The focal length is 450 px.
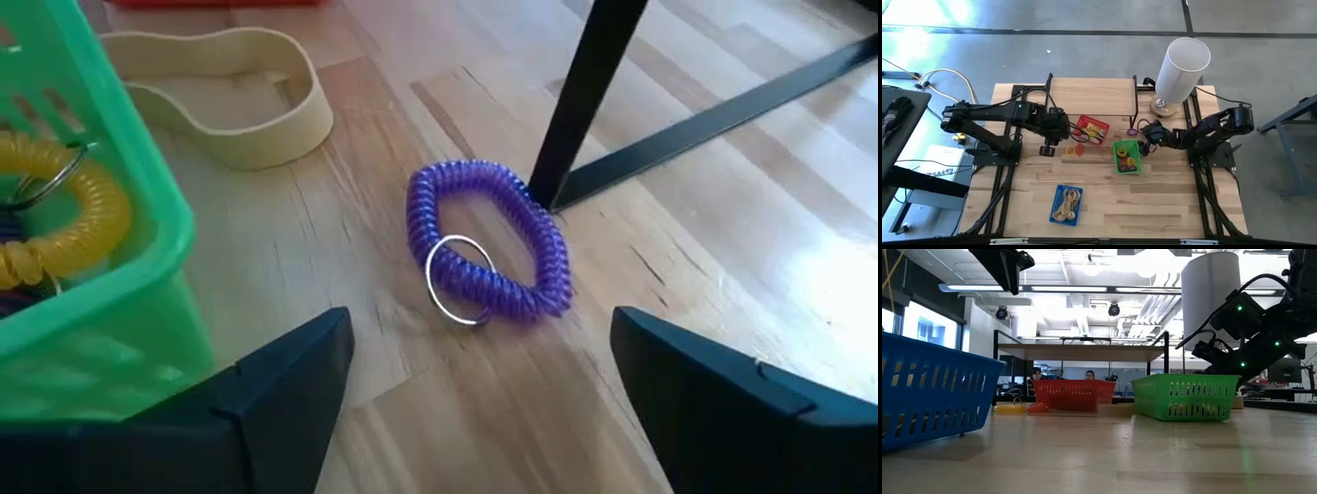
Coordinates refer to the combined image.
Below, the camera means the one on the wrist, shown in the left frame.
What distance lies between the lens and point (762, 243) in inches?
5.39

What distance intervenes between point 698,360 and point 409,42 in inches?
6.14

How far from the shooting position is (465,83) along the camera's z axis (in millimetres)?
167

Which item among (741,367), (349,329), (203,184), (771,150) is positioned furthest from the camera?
(771,150)

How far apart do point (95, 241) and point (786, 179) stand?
20.9 centimetres

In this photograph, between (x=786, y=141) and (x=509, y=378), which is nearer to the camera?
(x=509, y=378)

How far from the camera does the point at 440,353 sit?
11.1 centimetres

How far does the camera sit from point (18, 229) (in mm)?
113

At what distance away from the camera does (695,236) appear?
0.14 m

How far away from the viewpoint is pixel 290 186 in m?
0.14

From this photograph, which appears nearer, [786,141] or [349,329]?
[349,329]

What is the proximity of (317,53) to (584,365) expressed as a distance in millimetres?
148

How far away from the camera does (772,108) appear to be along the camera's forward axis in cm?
17.4

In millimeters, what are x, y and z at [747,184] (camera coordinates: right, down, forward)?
(102, -21, 150)

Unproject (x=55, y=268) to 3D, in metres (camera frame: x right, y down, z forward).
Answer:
(-0.090, 0.005, 0.101)

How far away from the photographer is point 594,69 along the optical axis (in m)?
0.09

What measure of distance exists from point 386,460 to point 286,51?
137 millimetres
